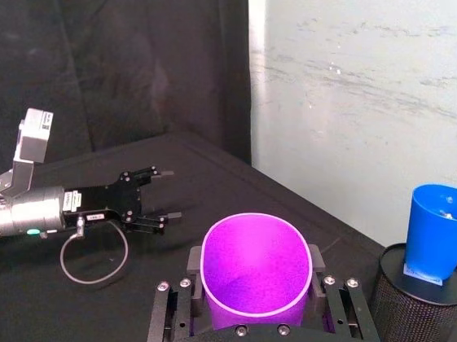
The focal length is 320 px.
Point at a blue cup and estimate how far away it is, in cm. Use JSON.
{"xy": [451, 227], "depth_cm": 28.2}
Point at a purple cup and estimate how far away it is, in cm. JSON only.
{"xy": [256, 256], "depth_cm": 16.8}
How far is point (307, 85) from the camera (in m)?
0.90
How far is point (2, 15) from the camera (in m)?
0.63
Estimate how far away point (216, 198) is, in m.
0.63
